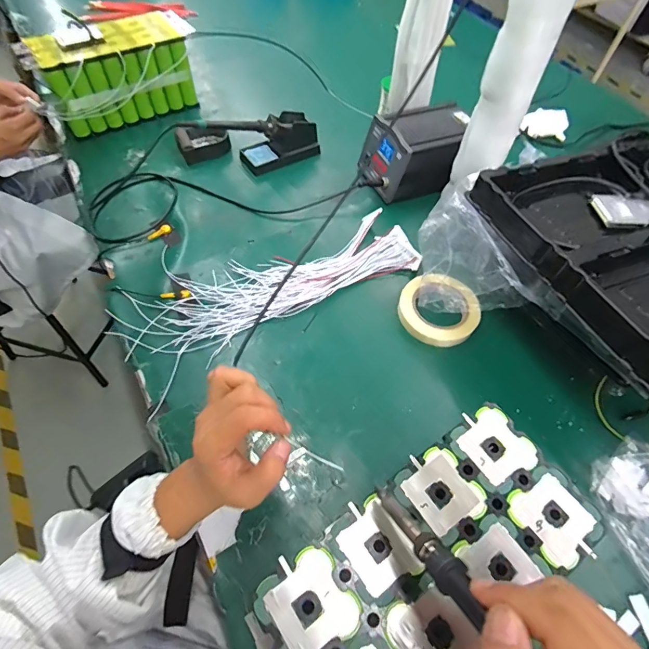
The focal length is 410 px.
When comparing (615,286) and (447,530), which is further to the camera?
(615,286)

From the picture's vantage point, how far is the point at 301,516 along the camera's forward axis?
1.518 feet

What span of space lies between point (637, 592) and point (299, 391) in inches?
16.90

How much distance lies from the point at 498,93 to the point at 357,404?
46.3cm

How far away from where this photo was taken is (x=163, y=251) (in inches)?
26.21

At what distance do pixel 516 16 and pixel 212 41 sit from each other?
0.872 m

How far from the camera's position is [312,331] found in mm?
597

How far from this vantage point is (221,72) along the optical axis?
1.034m

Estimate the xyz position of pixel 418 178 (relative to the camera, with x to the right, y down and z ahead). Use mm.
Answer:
(166, -256, 716)

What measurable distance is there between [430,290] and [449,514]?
350 millimetres

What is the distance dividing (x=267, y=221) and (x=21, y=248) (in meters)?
0.544

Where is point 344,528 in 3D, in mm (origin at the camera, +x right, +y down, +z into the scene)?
(16, 166, 333)

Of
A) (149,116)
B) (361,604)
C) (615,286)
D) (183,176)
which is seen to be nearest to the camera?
(361,604)

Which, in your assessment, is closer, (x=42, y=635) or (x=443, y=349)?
(x=42, y=635)

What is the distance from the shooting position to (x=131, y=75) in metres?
0.799

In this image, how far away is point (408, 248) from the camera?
0.672 meters

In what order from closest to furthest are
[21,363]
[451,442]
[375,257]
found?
[451,442] < [375,257] < [21,363]

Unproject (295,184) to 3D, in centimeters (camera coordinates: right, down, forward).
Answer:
(-6.2, -29.6, 86.3)

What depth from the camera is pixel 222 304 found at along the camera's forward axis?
0.603m

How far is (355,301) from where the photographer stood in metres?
0.623

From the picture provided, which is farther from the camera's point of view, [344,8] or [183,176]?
[344,8]

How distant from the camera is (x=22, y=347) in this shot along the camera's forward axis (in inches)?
49.06

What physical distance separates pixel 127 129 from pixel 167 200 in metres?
0.280
